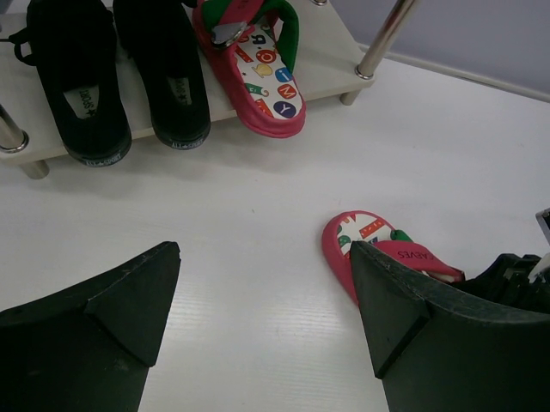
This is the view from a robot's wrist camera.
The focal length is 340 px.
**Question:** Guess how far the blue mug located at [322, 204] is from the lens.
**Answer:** No blue mug in view, so I can't say.

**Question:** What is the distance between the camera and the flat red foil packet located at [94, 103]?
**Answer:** The camera can't see the flat red foil packet from here.

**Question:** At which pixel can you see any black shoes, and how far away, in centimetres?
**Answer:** [82, 86], 35.5 centimetres

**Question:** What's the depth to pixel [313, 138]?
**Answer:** around 51.9 centimetres

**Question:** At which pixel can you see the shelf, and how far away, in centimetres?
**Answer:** [335, 60], 50.2 centimetres

